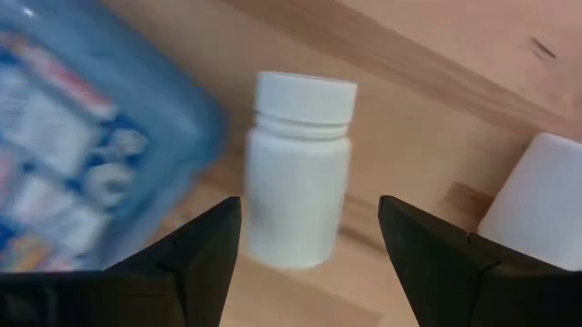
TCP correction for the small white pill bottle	Left 0.3 inches, then up 0.7 inches.
